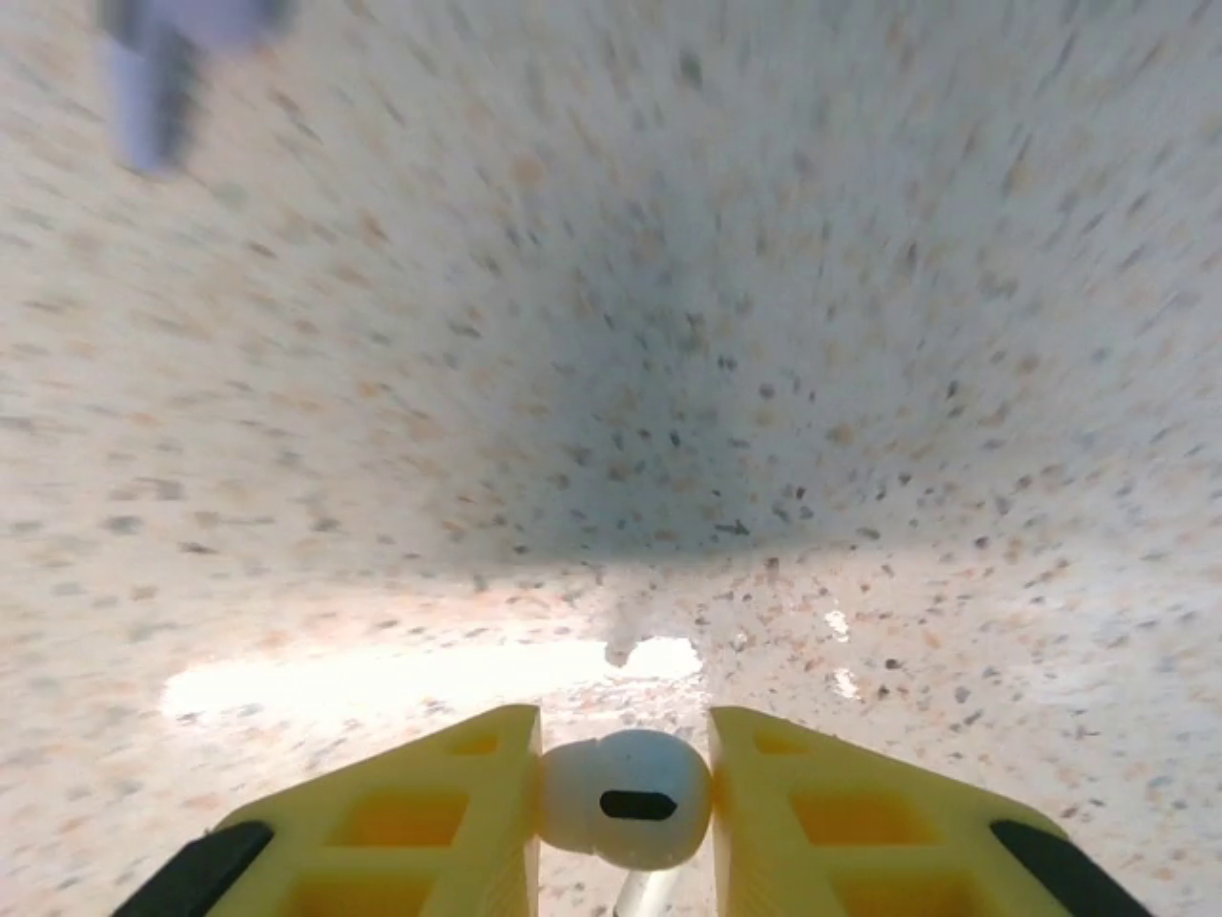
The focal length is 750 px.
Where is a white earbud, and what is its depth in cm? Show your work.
Location: (625, 793)
Opposite edges: (626, 730), (626, 868)
Size in the image = 868 - 730 = 138 px
Actual size ≈ 1.5 cm
Depth = focal length × actual size / size in the image = 750 × 1.5 / 138 = 8.2 cm
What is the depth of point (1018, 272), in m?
0.11
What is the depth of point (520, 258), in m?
0.11
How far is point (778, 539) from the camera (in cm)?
12.2
